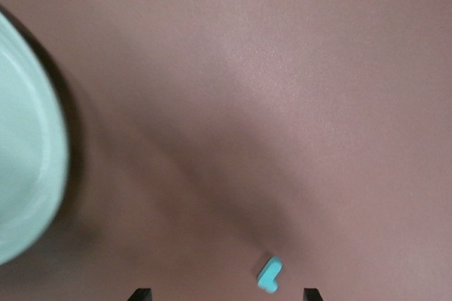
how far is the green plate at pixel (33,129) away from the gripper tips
It measures 16.9 cm.
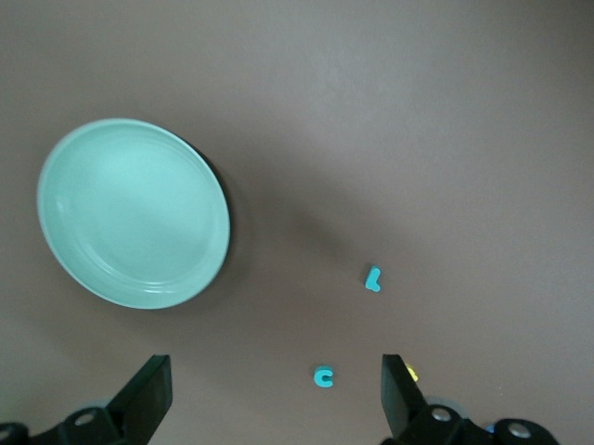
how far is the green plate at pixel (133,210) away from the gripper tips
It measures 28.7 cm.
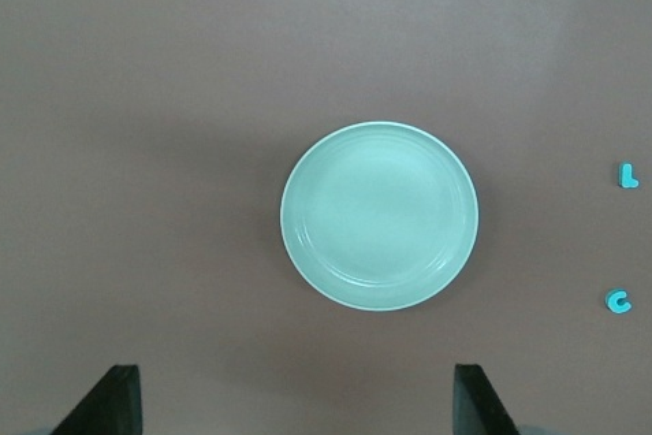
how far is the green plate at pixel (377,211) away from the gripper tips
It measures 39.2 cm.
